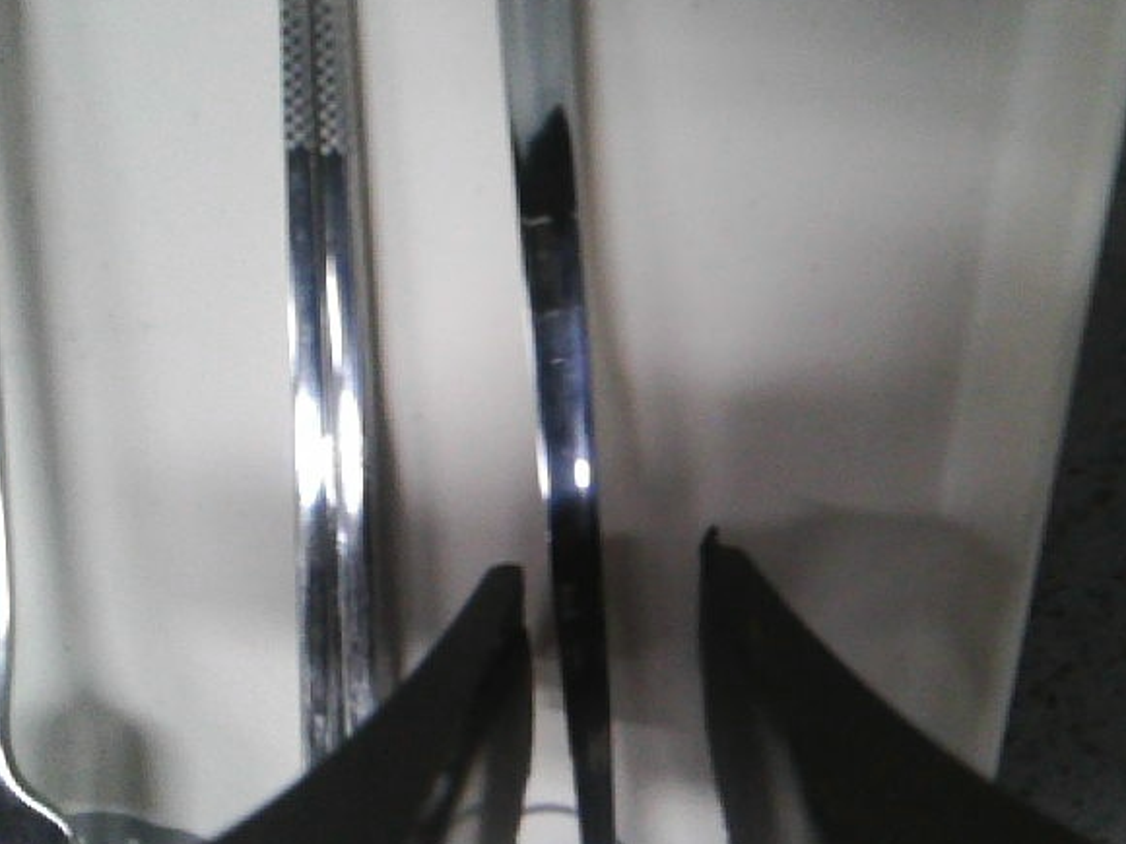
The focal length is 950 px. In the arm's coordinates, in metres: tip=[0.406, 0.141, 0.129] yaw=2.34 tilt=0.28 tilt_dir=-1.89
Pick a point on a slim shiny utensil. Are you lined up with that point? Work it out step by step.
Slim shiny utensil: pixel (327, 245)
Where the gripper would land: (633, 599)
Error right in the image ≈ -0.037 m
Error up in the image ≈ 0.047 m
Image right, in the arm's axes = (cos(yaw), sin(yaw)) = (cos(2.34), sin(2.34)) = (-0.696, 0.718)
Image up, in the arm's axes = (-sin(yaw), cos(yaw)) = (-0.718, -0.696)
Move = error right × image right + error up × image up = -0.037 × (-0.696, 0.718) + 0.047 × (-0.718, -0.696) = (-0.008, -0.059) m
Goal = tip + move = (0.406, 0.141) + (-0.008, -0.059) = (0.398, 0.082) m
Distance to move = √((-0.008)² + (-0.059)²) = 0.060 m
Lined up (within 0.02 m)? 0.060 ≥ 0.02, so no
